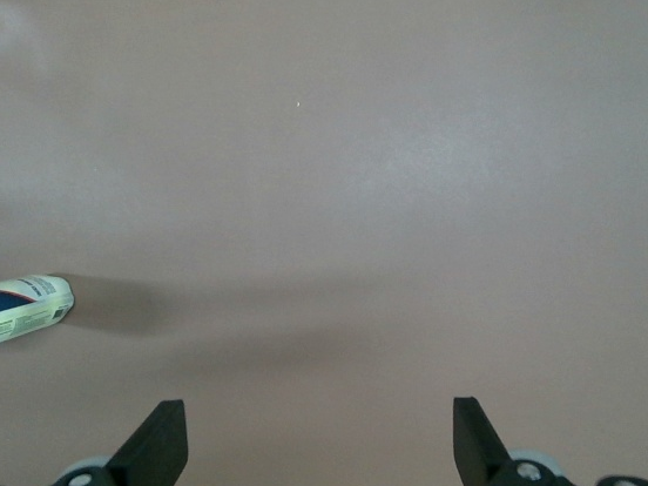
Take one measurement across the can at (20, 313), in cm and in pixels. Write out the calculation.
Actual size ≈ 7.0 cm
Edge pixels: (13, 279), (24, 333)
Size in pixels = √((24 − 13)² + (333 − 279)²) = 55 px
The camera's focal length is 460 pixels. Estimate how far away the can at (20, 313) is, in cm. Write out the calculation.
Distance from the camera = focal length × actual size ÷ size in pixels = 460 × 7.0 ÷ 55 = 58.5 cm
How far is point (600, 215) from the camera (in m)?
0.622
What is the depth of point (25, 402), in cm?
67.0
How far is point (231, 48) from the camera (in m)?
0.624
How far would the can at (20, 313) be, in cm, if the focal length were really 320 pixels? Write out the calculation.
Distance from the camera = focal length × actual size ÷ size in pixels = 320 × 7.0 ÷ 55 = 40.7 cm
